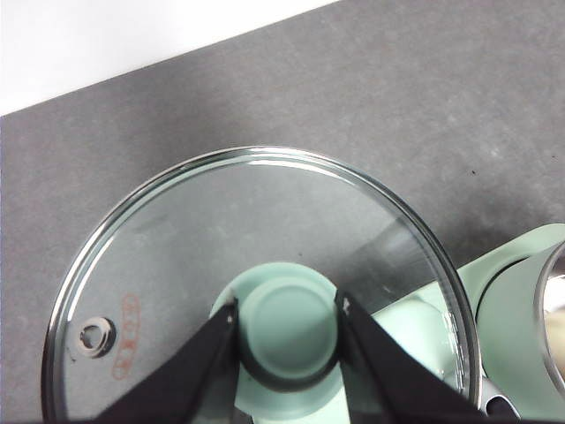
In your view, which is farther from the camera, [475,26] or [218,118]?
[475,26]

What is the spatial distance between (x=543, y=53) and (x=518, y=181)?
0.202 meters

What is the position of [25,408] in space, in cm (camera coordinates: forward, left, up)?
(34.9, 23.0, -17.1)

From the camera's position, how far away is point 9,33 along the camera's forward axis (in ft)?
1.207

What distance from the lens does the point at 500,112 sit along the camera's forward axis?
0.490m

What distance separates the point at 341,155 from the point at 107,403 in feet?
1.071

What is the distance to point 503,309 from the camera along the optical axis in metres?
0.310

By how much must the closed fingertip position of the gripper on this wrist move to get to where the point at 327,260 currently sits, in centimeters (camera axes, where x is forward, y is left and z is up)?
(28.5, -3.8, -1.9)

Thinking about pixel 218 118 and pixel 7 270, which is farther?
pixel 218 118

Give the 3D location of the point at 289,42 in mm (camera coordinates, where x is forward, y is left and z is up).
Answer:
(510, 0, 215)

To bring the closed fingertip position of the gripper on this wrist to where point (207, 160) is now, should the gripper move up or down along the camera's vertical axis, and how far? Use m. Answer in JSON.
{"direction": "up", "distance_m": 0.051}

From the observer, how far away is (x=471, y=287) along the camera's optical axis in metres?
0.355

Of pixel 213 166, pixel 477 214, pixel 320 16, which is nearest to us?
pixel 213 166

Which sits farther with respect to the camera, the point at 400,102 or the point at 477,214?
the point at 400,102

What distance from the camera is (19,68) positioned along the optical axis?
405mm

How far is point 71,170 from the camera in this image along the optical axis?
16.92 inches

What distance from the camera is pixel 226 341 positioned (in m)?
0.096

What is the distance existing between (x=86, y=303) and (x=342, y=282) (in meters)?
0.291

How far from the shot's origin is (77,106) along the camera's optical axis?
458mm

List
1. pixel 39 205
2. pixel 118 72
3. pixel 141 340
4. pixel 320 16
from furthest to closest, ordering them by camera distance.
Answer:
pixel 320 16
pixel 118 72
pixel 39 205
pixel 141 340

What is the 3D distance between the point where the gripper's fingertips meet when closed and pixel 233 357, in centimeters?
2.5

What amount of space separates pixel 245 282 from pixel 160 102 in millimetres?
402

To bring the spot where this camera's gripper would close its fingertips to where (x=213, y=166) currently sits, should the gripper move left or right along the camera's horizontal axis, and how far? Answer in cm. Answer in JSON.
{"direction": "left", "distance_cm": 3.2}

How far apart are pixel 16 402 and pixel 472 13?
2.243ft

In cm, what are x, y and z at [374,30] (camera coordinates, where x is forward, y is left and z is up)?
(52.6, -11.2, 23.8)

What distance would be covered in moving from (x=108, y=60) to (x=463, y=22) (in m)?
0.452

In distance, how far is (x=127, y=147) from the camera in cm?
44.3
